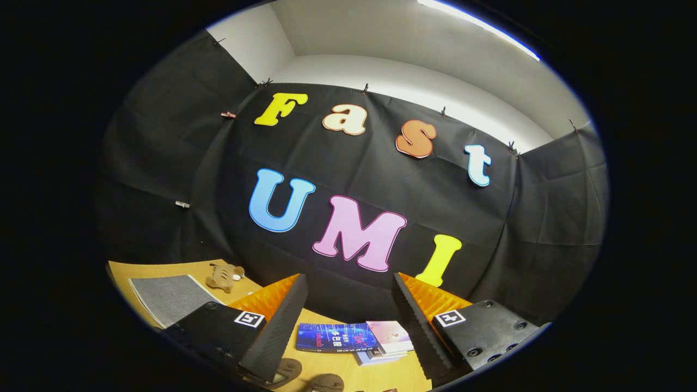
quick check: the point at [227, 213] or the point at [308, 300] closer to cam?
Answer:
the point at [308, 300]
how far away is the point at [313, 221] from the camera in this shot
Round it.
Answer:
32 inches
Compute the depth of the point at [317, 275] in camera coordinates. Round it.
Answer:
31 inches
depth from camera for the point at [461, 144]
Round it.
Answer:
34 inches
